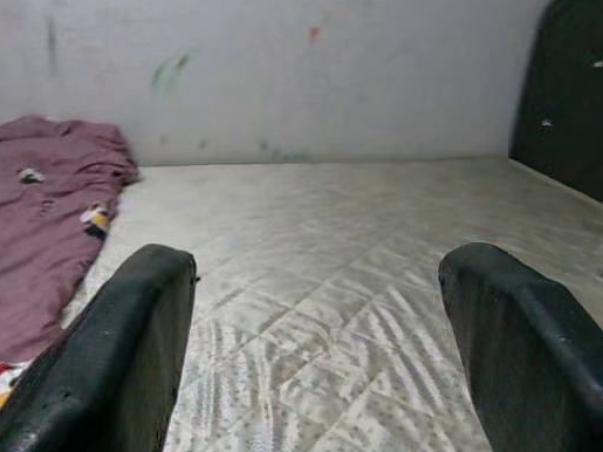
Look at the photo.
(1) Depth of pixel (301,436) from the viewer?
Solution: Roughly 545 millimeters.
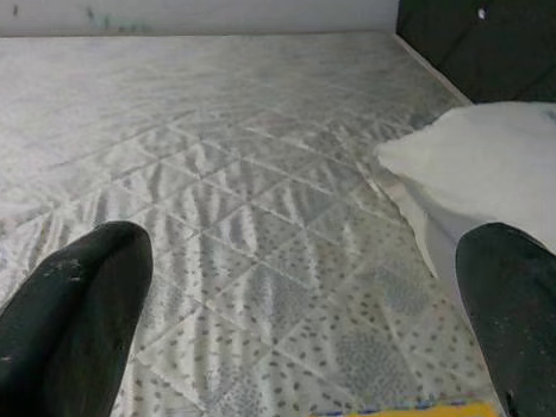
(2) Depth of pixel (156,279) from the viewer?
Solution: Roughly 564 millimeters.
